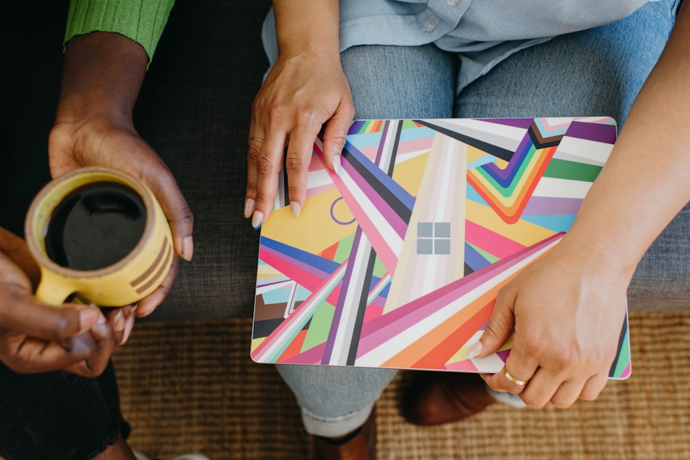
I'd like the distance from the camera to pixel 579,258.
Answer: ~54.4cm
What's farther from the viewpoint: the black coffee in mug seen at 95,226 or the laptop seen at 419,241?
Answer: the laptop
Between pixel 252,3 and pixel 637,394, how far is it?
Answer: ~72.7cm
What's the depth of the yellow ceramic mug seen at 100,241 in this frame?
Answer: ~46.0cm
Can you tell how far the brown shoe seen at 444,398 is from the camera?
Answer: ~85.9cm
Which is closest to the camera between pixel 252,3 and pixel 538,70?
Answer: pixel 538,70
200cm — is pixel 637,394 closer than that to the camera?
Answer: yes
